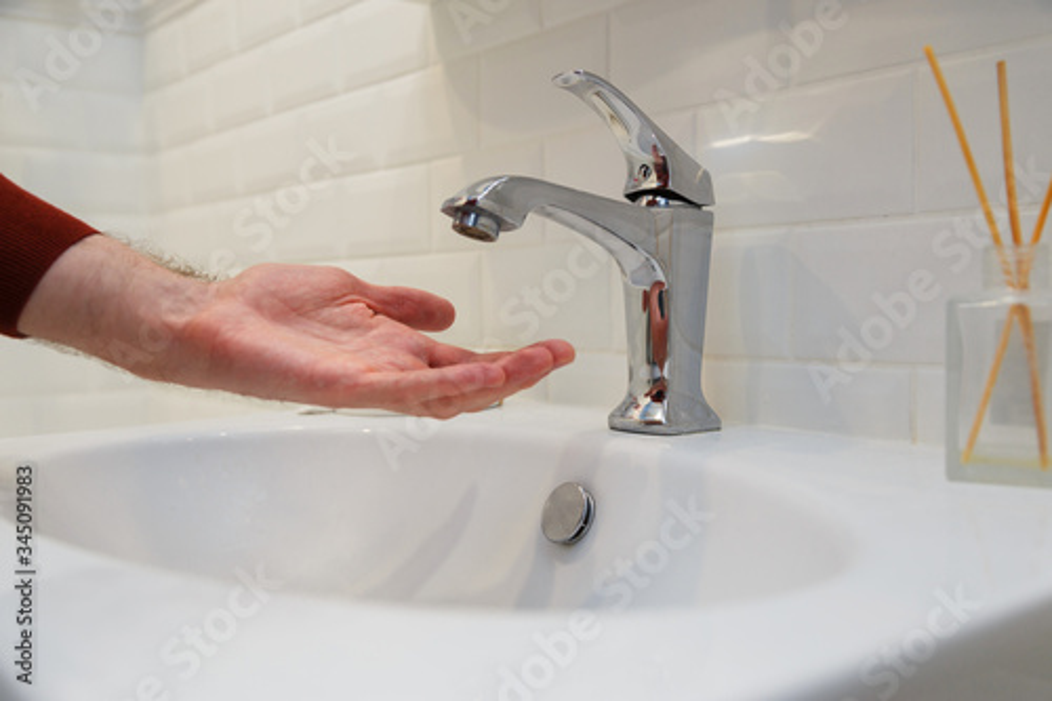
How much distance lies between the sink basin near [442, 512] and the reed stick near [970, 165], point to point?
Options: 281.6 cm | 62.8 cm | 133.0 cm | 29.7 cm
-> 29.7 cm
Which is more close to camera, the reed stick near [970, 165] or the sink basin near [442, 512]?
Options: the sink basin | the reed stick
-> the reed stick
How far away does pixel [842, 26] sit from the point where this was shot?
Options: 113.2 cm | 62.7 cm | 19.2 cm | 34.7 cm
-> 62.7 cm
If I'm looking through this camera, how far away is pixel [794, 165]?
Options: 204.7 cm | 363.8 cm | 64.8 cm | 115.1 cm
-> 64.8 cm
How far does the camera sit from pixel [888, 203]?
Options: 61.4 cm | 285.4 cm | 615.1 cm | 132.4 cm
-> 61.4 cm
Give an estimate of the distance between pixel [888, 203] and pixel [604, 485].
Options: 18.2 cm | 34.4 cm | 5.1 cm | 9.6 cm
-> 18.2 cm
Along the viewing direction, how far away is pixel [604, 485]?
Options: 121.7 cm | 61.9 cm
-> 61.9 cm
